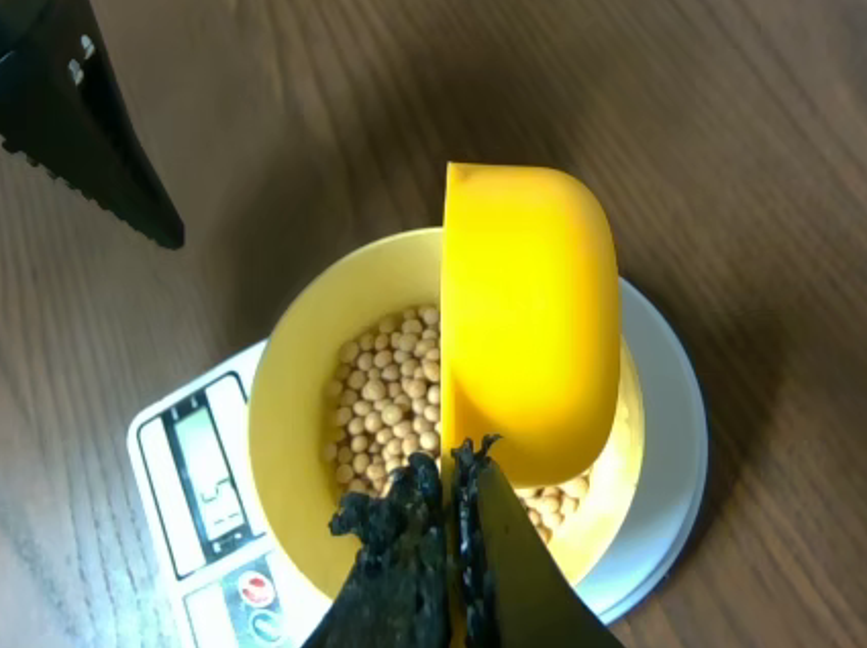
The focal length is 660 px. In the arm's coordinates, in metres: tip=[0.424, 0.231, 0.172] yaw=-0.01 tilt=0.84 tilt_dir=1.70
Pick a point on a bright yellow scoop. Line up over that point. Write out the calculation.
Bright yellow scoop: at (527, 288)
Going straight down, the gripper lands at: (500, 546)
Offset right in the image ≈ 0.016 m
Offset up in the image ≈ 0.039 m
Image right, in the arm's axes = (cos(yaw), sin(yaw)) = (cos(-0.01), sin(-0.01)) = (1.000, -0.010)
Image up, in the arm's axes = (-sin(yaw), cos(yaw)) = (0.010, 1.000)
Move = offset right * image right + offset up * image up = 0.016 * (1.000, -0.010) + 0.039 * (0.010, 1.000) = (0.016, 0.039) m
New position = tip + move = (0.424, 0.231) + (0.016, 0.039) = (0.440, 0.270) m
Length of the move = sqrt(0.016^2 + 0.039^2) = 0.042 m
Lined up to begin with (within 0.02 m)? 0.042 >= 0.02, so no
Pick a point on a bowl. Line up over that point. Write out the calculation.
Bowl: at (382, 282)
Going straight down, the gripper lands at: (500, 546)
Offset right in the image ≈ -0.033 m
Offset up in the image ≈ 0.082 m
Image right, in the arm's axes = (cos(yaw), sin(yaw)) = (cos(-0.01), sin(-0.01)) = (1.000, -0.010)
Image up, in the arm's axes = (-sin(yaw), cos(yaw)) = (0.010, 1.000)
Move = offset right * image right + offset up * image up = -0.033 * (1.000, -0.010) + 0.082 * (0.010, 1.000) = (-0.032, 0.082) m
New position = tip + move = (0.424, 0.231) + (-0.032, 0.082) = (0.392, 0.313) m
Length of the move = sqrt((-0.032)^2 + 0.082^2) = 0.088 m
Lined up to begin with (within 0.02 m)? 0.088 >= 0.02, so no
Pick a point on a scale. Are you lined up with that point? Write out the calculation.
Scale: at (245, 604)
Going straight down, the gripper lands at: (500, 546)
Offset right in the image ≈ -0.096 m
Offset up in the image ≈ -0.021 m
Image right, in the arm's axes = (cos(yaw), sin(yaw)) = (cos(-0.01), sin(-0.01)) = (1.000, -0.010)
Image up, in the arm's axes = (-sin(yaw), cos(yaw)) = (0.010, 1.000)
Move = offset right * image right + offset up * image up = -0.096 * (1.000, -0.010) + (-0.021) * (0.010, 1.000) = (-0.096, -0.020) m
New position = tip + move = (0.424, 0.231) + (-0.096, -0.020) = (0.328, 0.211) m
Length of the move = sqrt((-0.096)^2 + (-0.020)^2) = 0.098 m
Lined up (within 0.02 m)? 0.098 >= 0.02, so no
